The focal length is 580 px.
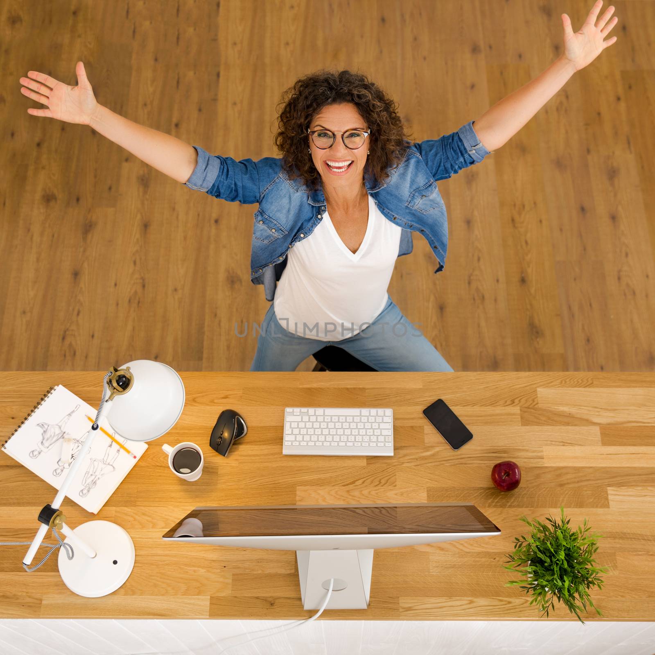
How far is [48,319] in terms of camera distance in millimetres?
2664

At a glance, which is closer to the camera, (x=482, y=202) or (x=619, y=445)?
(x=619, y=445)

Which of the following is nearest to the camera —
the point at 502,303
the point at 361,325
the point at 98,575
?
the point at 98,575

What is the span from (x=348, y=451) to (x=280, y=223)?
705 millimetres

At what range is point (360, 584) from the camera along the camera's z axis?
134cm

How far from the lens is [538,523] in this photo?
4.32 feet

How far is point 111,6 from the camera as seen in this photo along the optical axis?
3211 millimetres

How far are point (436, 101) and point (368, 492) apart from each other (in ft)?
7.37

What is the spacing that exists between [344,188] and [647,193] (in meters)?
1.92

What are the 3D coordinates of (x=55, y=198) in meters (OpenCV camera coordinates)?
(-1.33, -0.63, 2.84)

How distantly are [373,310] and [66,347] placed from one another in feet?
4.89

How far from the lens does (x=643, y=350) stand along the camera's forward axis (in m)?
2.61

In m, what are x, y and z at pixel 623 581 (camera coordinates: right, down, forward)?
(0.71, 0.61, 1.39)

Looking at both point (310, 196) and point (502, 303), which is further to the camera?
point (502, 303)

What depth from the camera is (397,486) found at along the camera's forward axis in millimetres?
1496

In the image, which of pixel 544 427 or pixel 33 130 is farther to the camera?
pixel 33 130

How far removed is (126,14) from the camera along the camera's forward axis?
125 inches

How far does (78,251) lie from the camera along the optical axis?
9.05 ft

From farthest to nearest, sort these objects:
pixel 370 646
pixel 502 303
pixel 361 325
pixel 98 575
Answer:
pixel 502 303
pixel 361 325
pixel 370 646
pixel 98 575

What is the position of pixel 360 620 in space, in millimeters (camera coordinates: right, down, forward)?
(79, 703, 1394)

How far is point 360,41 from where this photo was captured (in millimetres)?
3113

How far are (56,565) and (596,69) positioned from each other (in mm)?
3268

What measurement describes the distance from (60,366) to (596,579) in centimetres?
224
